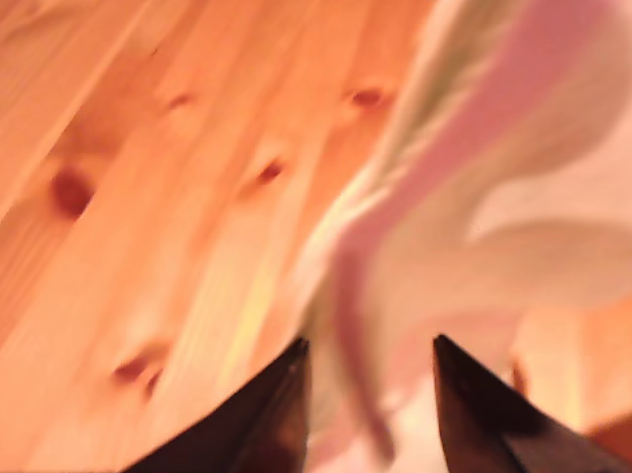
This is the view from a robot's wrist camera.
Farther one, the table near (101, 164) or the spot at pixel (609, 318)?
table near (101, 164)
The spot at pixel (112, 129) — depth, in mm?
474
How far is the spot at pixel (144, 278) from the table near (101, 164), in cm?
10.7
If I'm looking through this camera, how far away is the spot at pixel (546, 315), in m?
0.389
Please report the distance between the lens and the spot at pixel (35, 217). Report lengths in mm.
423
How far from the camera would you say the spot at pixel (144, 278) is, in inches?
15.7
